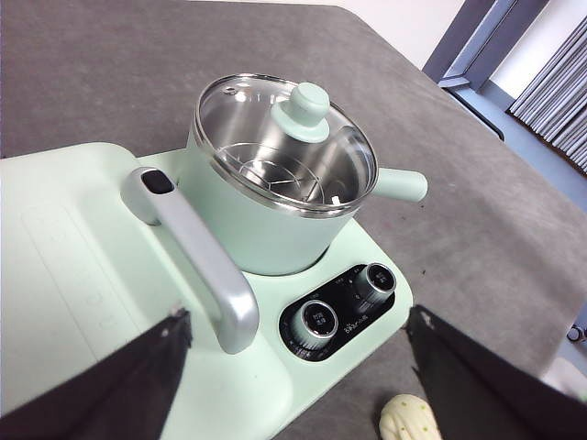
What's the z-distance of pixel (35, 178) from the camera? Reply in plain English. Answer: About 29.0 cm from the camera.
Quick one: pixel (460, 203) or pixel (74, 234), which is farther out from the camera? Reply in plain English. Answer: Pixel (460, 203) is the farther one.
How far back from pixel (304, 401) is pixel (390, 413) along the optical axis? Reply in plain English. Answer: I'd say 6.3 cm.
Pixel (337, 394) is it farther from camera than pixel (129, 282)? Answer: Yes.
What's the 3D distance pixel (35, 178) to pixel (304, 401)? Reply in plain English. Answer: approx 24.4 cm
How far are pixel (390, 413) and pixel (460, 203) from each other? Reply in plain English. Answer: That's roughly 39.3 cm.
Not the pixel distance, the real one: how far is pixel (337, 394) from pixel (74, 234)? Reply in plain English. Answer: Looks like 25.1 cm.
